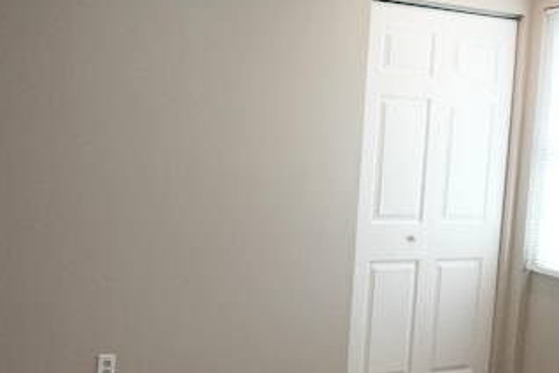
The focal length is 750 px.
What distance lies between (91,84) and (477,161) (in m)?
2.02

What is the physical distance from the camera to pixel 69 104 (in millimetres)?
2938

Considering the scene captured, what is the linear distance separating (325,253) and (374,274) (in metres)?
0.34

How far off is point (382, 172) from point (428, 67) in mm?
570

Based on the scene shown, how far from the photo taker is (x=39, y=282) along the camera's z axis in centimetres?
294

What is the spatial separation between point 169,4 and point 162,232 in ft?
3.11

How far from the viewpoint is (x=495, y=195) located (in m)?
3.98

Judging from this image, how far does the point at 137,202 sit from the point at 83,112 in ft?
1.40

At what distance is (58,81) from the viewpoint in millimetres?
2918

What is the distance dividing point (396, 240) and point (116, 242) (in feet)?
4.67

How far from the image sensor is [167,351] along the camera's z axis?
10.5 feet

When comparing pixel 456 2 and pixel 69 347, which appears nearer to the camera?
pixel 69 347

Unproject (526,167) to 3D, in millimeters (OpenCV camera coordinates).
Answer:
(1273, -97, 3929)

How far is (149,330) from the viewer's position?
3154 millimetres

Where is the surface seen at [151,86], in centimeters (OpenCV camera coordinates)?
(-53, -41, 308)

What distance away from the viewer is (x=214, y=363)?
3.29 m

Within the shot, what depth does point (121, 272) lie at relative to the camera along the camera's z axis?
3.09 m

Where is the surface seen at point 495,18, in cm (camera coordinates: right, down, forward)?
(110, -86, 391)

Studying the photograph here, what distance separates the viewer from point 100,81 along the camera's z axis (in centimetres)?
299

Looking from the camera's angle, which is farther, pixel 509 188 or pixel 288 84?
pixel 509 188

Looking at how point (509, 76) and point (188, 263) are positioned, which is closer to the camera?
point (188, 263)
